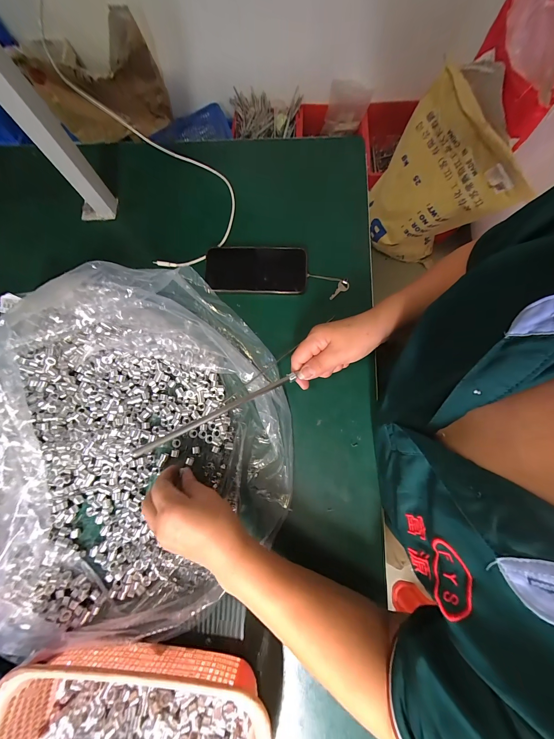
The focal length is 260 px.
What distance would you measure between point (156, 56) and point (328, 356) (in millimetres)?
1296

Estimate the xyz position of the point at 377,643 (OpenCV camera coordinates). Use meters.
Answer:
(0.097, 0.263, 0.252)

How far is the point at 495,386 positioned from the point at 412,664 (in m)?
0.227

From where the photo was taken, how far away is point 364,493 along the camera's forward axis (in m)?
0.357

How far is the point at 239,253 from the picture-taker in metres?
0.419

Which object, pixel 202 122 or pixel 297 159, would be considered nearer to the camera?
pixel 297 159

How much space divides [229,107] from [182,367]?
129.4 centimetres

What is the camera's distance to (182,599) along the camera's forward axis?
13.02 inches

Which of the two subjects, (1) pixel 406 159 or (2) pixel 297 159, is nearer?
(2) pixel 297 159

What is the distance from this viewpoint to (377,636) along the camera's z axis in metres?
0.256

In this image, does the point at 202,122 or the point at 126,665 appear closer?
the point at 126,665

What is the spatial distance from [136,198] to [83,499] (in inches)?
18.86

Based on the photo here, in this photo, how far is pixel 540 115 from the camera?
721 mm

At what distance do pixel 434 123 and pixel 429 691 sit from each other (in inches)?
47.62

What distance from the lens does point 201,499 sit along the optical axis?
0.303 m

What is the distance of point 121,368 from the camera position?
38.9 cm

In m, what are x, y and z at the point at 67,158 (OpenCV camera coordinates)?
(-0.277, -0.278, 0.346)

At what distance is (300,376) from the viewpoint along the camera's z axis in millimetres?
336

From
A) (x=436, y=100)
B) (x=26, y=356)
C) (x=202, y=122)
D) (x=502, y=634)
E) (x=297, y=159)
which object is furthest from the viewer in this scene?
(x=202, y=122)

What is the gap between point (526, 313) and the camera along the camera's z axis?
0.159 meters

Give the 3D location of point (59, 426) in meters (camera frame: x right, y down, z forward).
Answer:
(-0.311, 0.082, 0.375)

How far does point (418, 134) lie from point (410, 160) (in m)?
0.065

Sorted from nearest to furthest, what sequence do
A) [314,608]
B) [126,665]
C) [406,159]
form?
[314,608] < [126,665] < [406,159]
